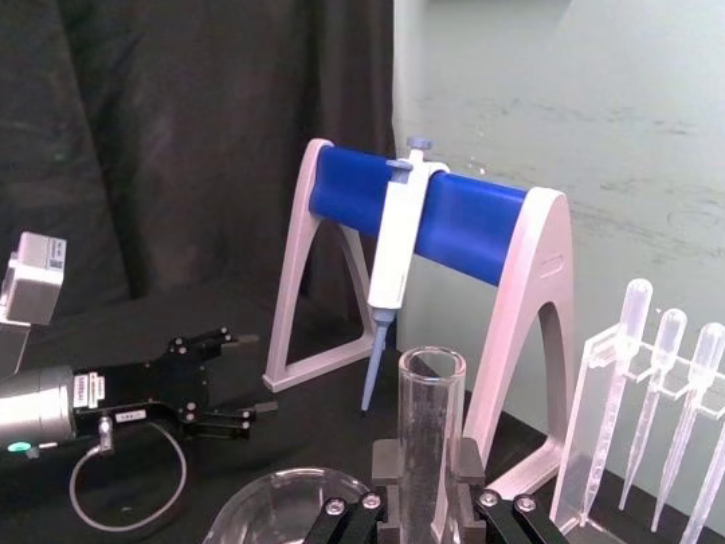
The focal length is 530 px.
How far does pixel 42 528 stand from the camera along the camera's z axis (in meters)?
0.433

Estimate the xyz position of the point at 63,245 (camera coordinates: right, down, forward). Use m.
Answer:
(-0.182, -0.016, 0.329)

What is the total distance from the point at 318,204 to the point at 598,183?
0.408 m

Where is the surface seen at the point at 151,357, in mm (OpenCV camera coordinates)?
(-267, 109, 675)

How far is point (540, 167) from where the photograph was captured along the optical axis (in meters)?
0.779

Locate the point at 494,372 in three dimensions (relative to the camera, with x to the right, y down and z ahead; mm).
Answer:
(93, 71, 365)

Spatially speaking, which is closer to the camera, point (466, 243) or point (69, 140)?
point (466, 243)

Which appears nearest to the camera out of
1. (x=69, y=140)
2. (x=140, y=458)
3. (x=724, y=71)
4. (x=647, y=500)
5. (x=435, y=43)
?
(x=647, y=500)

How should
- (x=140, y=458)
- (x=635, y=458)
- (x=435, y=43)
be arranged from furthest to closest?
(x=435, y=43), (x=140, y=458), (x=635, y=458)

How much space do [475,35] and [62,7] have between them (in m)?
0.555

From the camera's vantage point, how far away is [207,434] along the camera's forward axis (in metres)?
0.419

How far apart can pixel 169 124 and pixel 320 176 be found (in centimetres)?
35.7

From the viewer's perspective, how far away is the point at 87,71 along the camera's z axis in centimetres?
70.1

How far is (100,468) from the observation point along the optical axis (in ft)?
1.620

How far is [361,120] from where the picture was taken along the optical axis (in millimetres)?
905

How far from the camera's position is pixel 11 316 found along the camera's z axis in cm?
31.8

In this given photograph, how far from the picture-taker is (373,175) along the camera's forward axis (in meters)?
0.477

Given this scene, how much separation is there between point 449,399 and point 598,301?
0.706 metres

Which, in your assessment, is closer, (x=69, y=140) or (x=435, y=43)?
(x=69, y=140)

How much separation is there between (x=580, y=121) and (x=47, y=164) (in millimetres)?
707

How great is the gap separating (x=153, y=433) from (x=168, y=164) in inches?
16.68

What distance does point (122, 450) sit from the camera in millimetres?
514

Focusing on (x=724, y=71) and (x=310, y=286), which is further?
(x=310, y=286)
